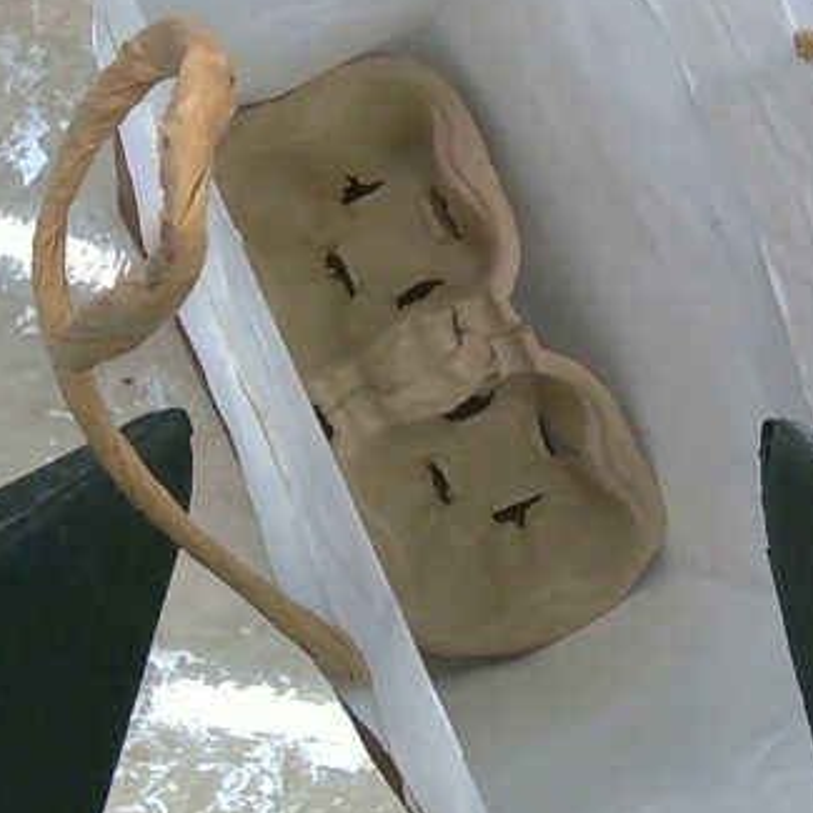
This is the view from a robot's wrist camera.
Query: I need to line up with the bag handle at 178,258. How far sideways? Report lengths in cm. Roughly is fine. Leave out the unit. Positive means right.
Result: -2
